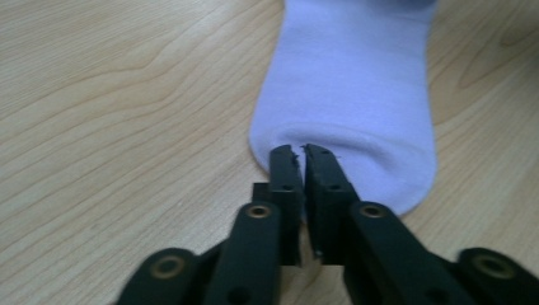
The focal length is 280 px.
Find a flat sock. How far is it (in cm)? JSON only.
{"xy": [355, 81], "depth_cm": 12.7}
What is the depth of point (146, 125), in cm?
12.3
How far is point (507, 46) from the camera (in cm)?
15.8
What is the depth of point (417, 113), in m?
0.13
